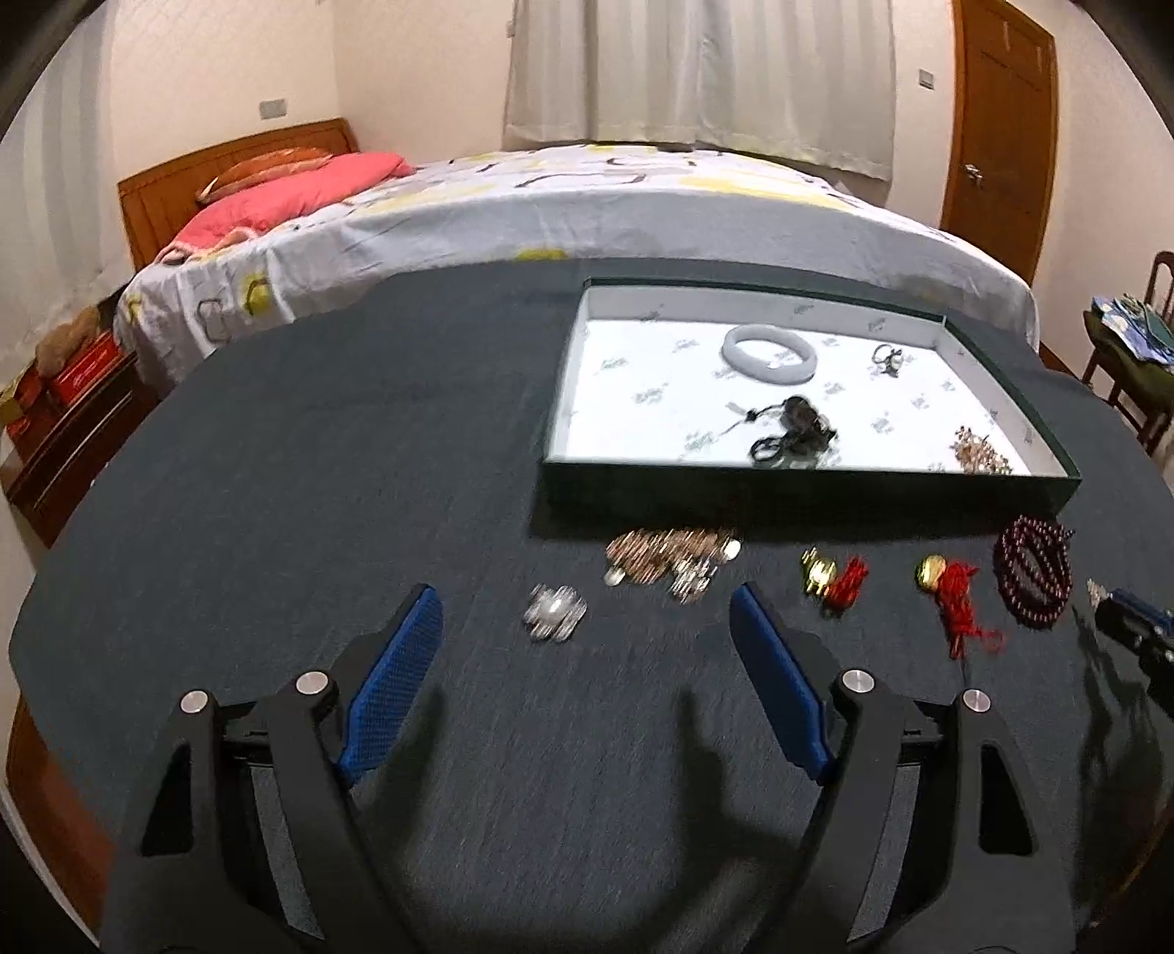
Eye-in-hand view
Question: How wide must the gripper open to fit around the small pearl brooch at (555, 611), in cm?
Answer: 2.0 cm.

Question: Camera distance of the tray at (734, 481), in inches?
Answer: 6.8 in.

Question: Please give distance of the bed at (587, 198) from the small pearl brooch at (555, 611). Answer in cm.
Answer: 55.1 cm.

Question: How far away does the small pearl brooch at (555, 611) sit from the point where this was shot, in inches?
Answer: 6.3 in.

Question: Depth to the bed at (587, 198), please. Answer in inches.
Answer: 20.6 in.

